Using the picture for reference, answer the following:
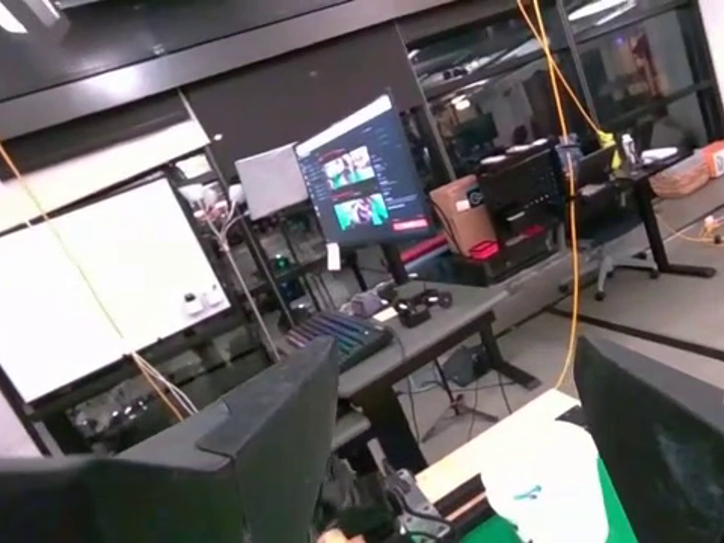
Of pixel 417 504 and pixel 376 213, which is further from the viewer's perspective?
pixel 376 213

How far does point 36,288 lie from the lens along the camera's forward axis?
2.97m

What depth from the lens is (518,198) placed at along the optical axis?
2454mm

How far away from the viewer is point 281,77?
3.58m

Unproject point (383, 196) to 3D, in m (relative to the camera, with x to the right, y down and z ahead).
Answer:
(0.056, -0.179, 1.172)

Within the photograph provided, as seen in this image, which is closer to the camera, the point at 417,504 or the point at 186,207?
the point at 417,504

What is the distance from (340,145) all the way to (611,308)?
252.0cm

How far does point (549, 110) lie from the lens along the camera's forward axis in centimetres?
409.4

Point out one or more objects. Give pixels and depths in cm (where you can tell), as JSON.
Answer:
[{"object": "keyboard", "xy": [349, 331], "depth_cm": 123.8}, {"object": "desk", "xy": [426, 326], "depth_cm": 114.8}, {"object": "green tabletop", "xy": [478, 531]}, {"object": "lit monitor", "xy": [358, 172], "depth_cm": 123.5}, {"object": "whiteboard", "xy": [71, 279], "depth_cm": 302.2}, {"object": "white bucket", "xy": [540, 483], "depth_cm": 56.7}]

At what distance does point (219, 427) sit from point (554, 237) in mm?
2928

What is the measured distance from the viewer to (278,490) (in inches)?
2.85

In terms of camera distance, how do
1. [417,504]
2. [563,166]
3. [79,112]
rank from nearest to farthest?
1. [417,504]
2. [563,166]
3. [79,112]

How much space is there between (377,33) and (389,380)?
11.052ft

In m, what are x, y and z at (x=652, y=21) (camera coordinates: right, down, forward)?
(2.867, -2.478, 4.502)

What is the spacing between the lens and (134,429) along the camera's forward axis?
333.5 cm

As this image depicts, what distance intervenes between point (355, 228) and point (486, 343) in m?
1.81

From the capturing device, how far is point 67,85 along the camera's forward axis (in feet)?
10.76

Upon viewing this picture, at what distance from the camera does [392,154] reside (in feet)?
3.54
